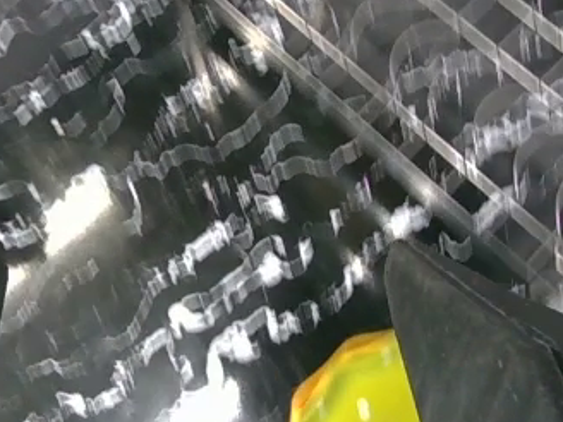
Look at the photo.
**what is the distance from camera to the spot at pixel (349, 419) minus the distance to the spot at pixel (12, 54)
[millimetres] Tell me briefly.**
I'd say -74 mm.

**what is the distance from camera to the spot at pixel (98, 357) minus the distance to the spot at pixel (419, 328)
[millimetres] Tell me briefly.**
I'd say 366 mm.

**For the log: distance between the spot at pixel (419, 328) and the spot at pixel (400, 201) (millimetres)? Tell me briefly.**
The distance is about 400 mm.

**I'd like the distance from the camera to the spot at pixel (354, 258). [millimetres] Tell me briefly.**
Looks like 518 mm.

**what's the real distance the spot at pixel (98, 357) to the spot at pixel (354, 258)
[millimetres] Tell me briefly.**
My estimate is 206 mm.

